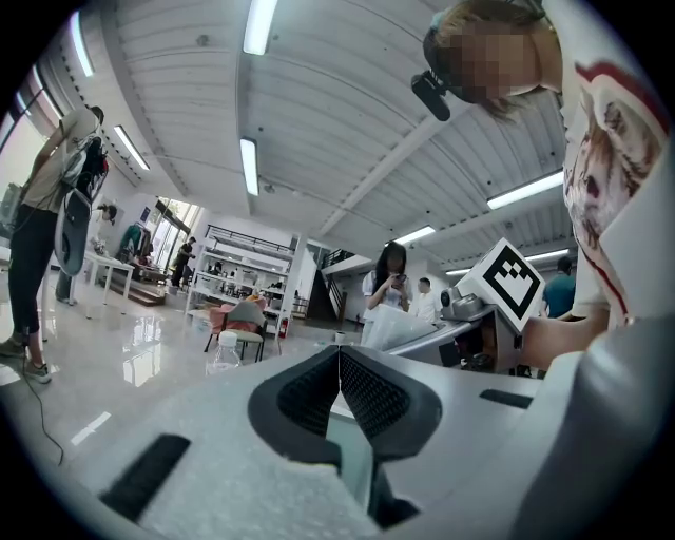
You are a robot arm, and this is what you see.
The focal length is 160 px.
Find the depth of the point at [338, 280].
(A) 969 cm
(B) 368 cm
(C) 597 cm
Answer: (C)
Which is closest to the camera between the bottle near [223, 353] and the point at [246, 302]?
(A) the point at [246, 302]
(B) the bottle near [223, 353]
Answer: (B)
How much distance separates the camera from the point at [330, 288]?
(A) 584 cm
(B) 341 cm
Answer: (A)
distance camera the point at [409, 197]
(A) 129 cm
(B) 244 cm
Answer: (B)
From where the camera sits, does the point at [335, 297] lie nearer than the point at [222, 143]?
(A) No
(B) Yes
Answer: (A)
What's the distance from my viewpoint to the point at [229, 159]?
(A) 124 cm
(B) 74 cm
(C) 348 cm
(D) 207 cm
Answer: (D)
How far are the point at [246, 302] and the bottle near [223, 353] from each other?
(A) 124 cm
(B) 191 cm
Answer: (B)
